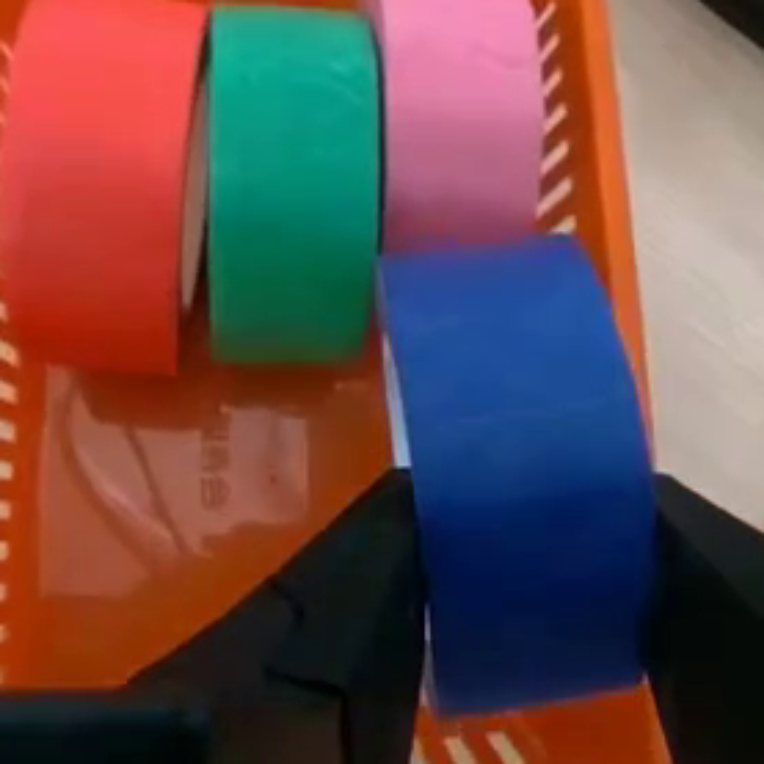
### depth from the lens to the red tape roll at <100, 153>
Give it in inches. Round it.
It's roughly 5 inches from the lens.

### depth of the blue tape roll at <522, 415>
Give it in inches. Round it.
It's roughly 4 inches from the lens.

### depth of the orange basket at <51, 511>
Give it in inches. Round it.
It's roughly 7 inches from the lens.

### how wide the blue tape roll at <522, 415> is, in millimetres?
Around 24 millimetres, I'd say.

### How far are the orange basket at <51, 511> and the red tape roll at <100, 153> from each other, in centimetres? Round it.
Around 7 centimetres, point to point.

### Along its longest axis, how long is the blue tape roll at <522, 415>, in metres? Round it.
Somewhere around 0.05 metres.

